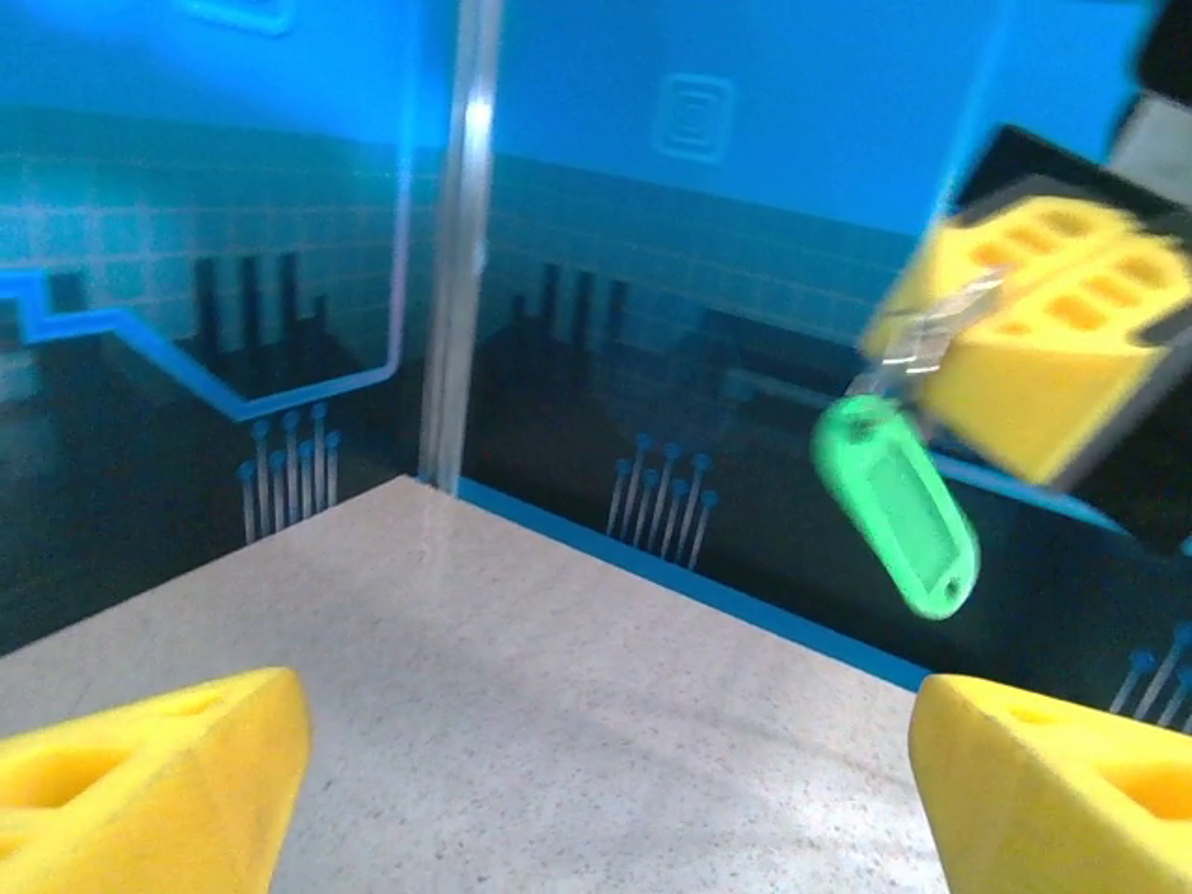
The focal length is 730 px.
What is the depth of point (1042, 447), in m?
0.141
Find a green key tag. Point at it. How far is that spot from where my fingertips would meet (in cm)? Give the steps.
Where the fingertips would meet: at (605, 712), depth ≈ 9.3 cm
Green key tag: at (870, 457), depth ≈ 13.2 cm
Ahead = object depth - fingertip depth = 13.2 - 9.3 = 3.9 cm
Right of the fingertips ≈ 4.9 cm
Down from the fingertips ≈ -3.2 cm
Distance = √(ahead² + right² + down²) = √(3.9² + 4.9² + (-3.2)²) = 7.0 cm
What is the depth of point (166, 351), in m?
0.606
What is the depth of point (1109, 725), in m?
0.074
